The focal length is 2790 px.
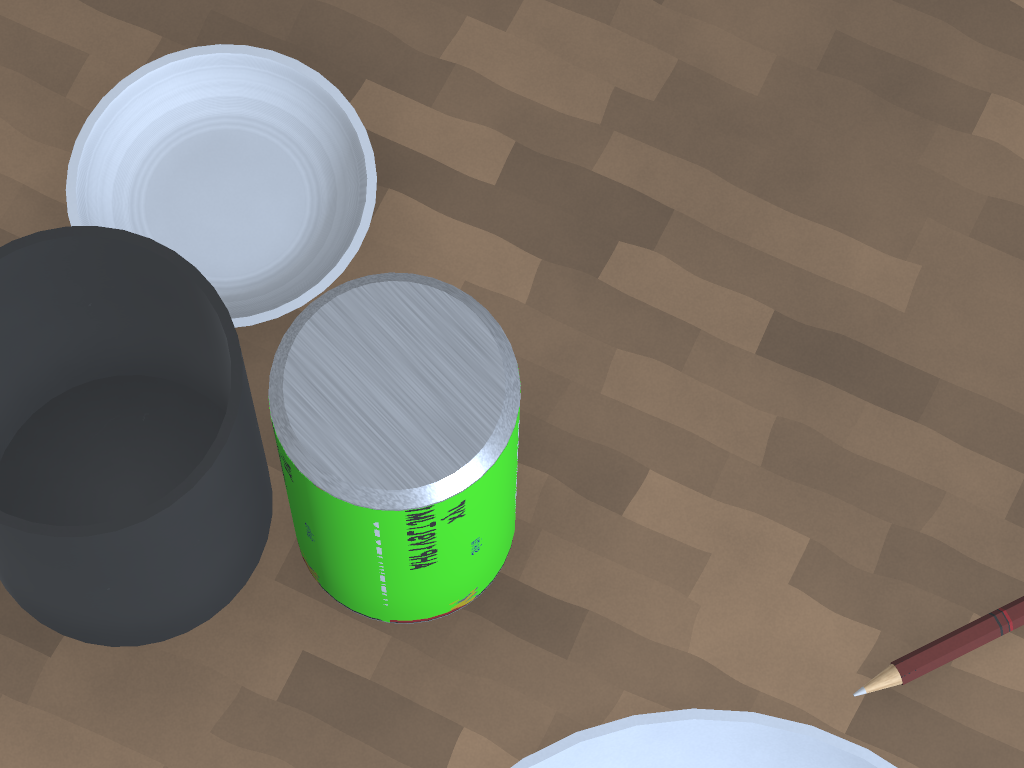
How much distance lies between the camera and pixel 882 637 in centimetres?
83.1

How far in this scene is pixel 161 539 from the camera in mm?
743

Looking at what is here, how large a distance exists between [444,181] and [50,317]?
0.145m

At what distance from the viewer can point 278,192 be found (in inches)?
34.39

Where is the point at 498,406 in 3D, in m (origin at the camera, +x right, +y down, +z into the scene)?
(-0.004, 0.006, 0.725)

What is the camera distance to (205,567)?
788mm

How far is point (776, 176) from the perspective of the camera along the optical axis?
88.2 centimetres

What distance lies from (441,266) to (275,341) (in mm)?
57

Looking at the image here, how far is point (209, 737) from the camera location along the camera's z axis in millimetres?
819

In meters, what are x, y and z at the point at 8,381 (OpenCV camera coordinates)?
(-0.147, -0.001, 0.814)

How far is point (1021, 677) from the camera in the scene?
82.8cm

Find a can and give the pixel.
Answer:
(398, 444)

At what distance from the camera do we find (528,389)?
0.857 m

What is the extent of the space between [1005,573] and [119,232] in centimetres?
28.6

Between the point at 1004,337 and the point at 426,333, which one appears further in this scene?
the point at 1004,337

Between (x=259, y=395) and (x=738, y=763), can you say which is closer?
(x=738, y=763)

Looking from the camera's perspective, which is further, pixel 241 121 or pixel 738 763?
pixel 241 121

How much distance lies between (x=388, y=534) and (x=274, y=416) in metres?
0.045
